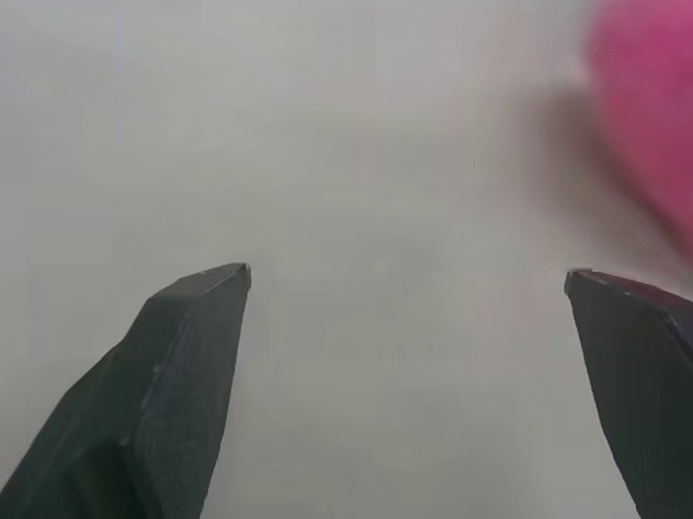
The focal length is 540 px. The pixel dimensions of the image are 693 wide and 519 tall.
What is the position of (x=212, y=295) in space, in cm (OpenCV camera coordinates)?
(-2.0, 0.6, 8.4)

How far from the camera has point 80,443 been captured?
0.058 m

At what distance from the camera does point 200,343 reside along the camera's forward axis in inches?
3.02

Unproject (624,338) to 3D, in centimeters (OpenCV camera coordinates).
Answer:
(4.1, 1.2, 7.7)

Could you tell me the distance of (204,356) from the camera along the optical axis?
78mm

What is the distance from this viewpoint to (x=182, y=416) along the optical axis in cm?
7.0

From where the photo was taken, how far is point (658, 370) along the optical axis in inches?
2.68

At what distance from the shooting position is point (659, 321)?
0.224 ft

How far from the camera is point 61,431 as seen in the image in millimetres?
60

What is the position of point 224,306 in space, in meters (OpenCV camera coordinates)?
(-0.020, 0.008, 0.090)

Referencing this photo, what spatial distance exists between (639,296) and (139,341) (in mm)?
69

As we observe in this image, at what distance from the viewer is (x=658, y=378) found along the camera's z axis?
0.068 m

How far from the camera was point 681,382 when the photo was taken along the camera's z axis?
0.064 meters
